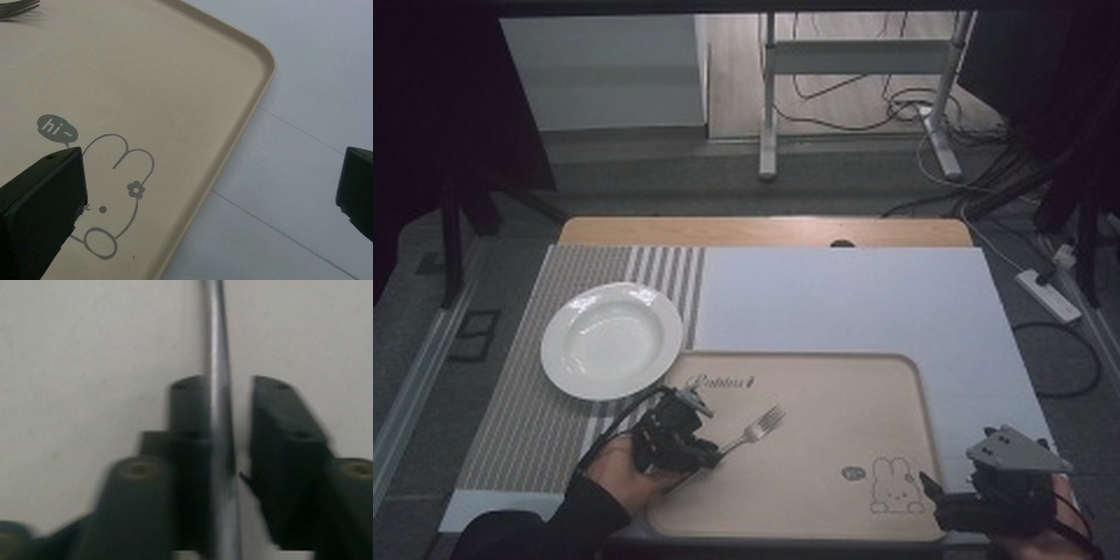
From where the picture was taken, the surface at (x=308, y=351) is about 13 centimetres away.
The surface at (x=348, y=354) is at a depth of 13 centimetres.
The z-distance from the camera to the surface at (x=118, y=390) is 11 centimetres.
